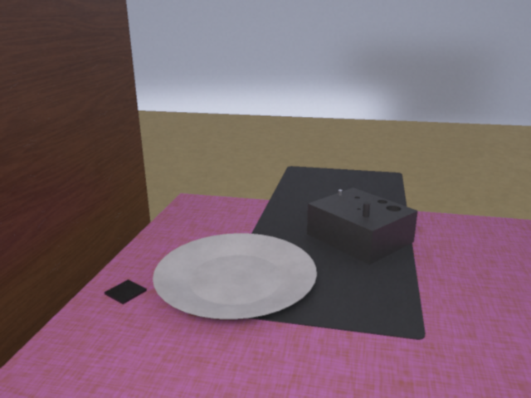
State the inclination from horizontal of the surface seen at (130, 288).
Around 0°.
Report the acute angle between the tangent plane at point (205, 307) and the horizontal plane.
Around 16°.
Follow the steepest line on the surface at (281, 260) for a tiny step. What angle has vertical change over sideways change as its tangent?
Around 17°.
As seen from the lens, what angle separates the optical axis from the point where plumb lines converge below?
Around 68°.
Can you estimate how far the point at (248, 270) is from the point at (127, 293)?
Around 7.6in.
